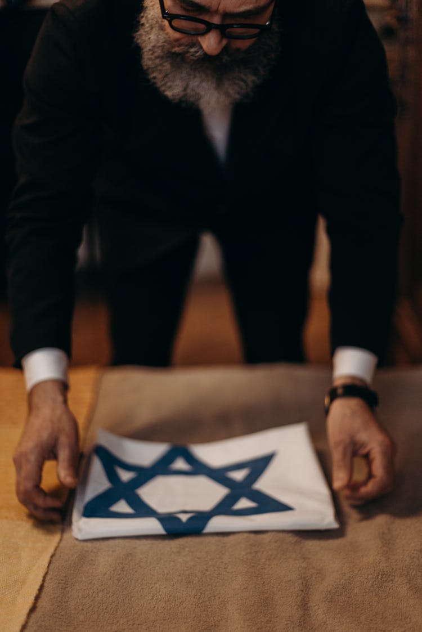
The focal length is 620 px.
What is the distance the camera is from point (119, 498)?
0.79 m

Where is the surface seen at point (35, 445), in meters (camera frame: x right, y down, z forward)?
(-0.21, 0.16, 0.75)

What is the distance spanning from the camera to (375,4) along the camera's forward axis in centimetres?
141

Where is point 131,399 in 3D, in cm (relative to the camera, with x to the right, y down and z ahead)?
(-14, 14, 105)

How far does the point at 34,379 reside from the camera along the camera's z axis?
0.83 metres

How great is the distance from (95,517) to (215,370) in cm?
45

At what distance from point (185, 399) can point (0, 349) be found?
4.63ft

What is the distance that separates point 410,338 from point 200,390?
0.90 metres

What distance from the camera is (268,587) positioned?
66 cm

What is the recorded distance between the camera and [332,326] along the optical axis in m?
0.95

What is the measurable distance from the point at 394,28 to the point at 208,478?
1.19 meters

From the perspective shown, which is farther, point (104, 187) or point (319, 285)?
point (319, 285)

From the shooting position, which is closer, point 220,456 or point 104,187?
point 220,456

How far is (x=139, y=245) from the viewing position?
1162 mm

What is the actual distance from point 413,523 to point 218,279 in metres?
2.19

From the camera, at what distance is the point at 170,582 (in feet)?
2.18

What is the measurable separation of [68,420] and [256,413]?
35 cm

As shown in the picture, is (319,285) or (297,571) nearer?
(297,571)

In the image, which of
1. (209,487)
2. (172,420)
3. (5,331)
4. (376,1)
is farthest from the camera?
(5,331)

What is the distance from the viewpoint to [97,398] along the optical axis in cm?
106

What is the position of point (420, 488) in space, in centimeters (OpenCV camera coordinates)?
(28, 23, 82)

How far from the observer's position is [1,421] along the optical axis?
0.99 meters

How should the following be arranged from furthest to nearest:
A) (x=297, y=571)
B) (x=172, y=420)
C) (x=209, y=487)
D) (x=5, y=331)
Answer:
(x=5, y=331) > (x=172, y=420) > (x=209, y=487) > (x=297, y=571)
